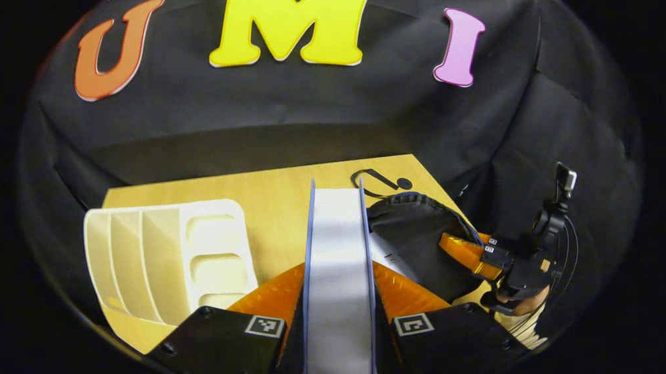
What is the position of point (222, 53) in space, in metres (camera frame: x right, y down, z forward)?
(-0.236, -0.315, 0.317)

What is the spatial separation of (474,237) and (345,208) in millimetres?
203

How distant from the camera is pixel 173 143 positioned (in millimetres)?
418

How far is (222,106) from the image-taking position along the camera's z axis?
410mm

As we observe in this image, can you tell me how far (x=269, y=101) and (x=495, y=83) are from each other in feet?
2.322

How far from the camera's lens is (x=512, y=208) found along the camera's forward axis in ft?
2.489

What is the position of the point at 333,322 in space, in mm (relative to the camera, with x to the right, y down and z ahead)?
(0, 83, 91)

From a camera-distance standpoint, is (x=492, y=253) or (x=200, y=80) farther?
(x=200, y=80)

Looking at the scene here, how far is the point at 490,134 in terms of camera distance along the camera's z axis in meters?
0.579

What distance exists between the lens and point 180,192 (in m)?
0.490

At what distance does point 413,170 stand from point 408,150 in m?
0.086

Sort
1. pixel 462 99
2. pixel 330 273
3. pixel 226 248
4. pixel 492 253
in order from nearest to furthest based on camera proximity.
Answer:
pixel 330 273
pixel 492 253
pixel 226 248
pixel 462 99

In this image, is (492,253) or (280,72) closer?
(492,253)

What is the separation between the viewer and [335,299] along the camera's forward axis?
0.338 ft

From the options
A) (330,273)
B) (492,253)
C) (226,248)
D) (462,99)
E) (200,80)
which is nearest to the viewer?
(330,273)

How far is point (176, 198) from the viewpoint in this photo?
18.54 inches

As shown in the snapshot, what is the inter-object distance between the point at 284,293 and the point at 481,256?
233mm

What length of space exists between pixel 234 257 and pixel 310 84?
0.432 m

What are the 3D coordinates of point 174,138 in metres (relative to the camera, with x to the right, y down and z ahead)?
(-0.399, -0.133, 0.410)

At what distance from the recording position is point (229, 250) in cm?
25.1

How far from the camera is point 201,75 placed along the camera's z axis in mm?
336

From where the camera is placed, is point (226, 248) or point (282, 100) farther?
point (282, 100)

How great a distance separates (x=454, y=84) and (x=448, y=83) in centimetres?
2.2
